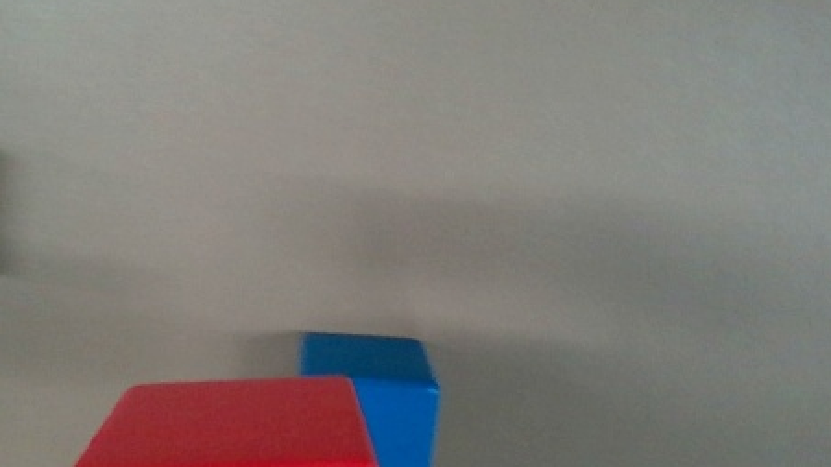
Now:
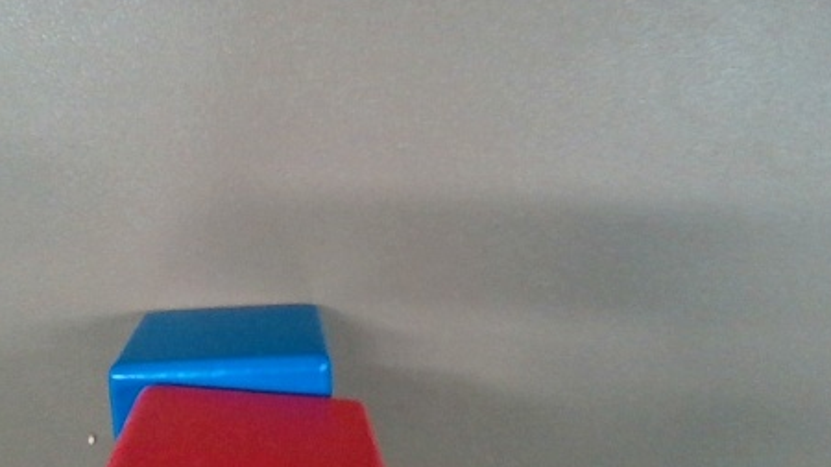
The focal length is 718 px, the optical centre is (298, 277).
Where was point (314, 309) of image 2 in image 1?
[419, 342]
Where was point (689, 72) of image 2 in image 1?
[700, 210]
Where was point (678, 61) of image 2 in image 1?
[693, 201]
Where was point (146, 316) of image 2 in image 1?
[303, 339]
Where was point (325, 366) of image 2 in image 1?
[434, 391]
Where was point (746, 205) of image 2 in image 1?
[730, 304]
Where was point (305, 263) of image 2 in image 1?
[416, 310]
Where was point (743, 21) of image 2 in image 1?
[742, 179]
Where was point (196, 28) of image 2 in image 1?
[364, 147]
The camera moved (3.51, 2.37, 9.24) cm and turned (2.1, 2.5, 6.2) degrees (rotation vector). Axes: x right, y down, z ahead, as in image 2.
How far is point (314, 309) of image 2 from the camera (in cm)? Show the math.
Same point in image 1: (419, 342)
Lens distortion: small
Corrected for the turn = (419, 342) rotated by (-2.1, -2.5, -6.2) degrees = (395, 356)
Shift in x = 395 - 314 = 81 px
Pixels from centre = 395 - 298 = 97 px
Depth = (focal length × move right - pixels from centre × move ahead) / shift = (718 × 3.51 - 97 × 9.24) / 81 = (2520.18 - 896.28) / 81 = 1623.9 / 81 = 20.0 cm
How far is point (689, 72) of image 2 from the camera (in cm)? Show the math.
Same point in image 1: (700, 210)
Lens distortion: small
Corrected for the turn = (700, 210) rotated by (-2.1, -2.5, -6.2) degrees = (651, 197)
Shift in y = 197 - 72 = 125 px
Pixels from centre = 197 - 277 = -80 px
Depth = (focal length × move down - pixels from centre × move ahead) / shift = (718 × 2.37 - (-80) × 9.24) / 125 = (1701.66 - (-739.2)) / 125 = 2440.86 / 125 = 19.5 cm
